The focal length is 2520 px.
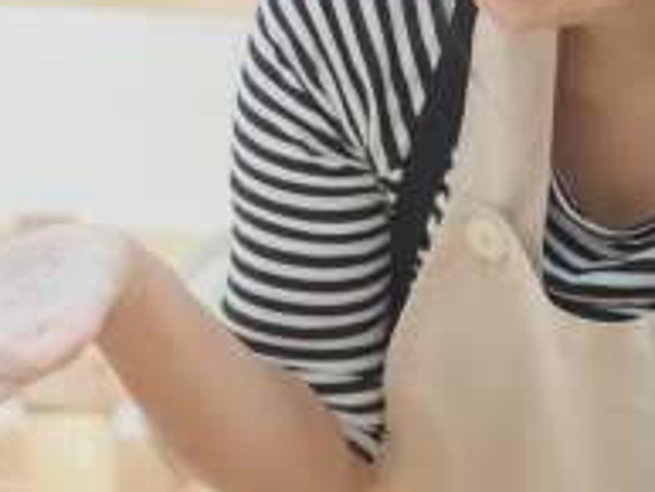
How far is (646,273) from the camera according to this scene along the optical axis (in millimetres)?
1125

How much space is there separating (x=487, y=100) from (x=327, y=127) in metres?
0.09

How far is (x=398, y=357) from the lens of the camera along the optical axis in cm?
114

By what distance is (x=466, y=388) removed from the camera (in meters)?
1.13

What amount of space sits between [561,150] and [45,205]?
5.71 feet

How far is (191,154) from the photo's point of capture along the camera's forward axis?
9.57 ft

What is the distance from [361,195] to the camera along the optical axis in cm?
115

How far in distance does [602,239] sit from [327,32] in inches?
6.0

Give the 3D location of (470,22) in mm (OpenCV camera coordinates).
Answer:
(62, -98, 1107)

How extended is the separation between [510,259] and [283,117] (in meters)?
0.13

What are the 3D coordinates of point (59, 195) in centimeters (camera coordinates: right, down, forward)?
(-30, -6, 284)

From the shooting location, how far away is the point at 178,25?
115 inches

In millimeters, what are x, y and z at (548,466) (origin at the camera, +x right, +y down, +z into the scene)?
(97, 98, 1136)

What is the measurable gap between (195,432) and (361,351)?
0.30 feet

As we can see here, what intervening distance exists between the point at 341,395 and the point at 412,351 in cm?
7

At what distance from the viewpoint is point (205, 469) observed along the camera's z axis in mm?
1170

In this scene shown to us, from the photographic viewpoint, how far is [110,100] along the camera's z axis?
9.47 ft

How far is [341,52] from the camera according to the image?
1127mm
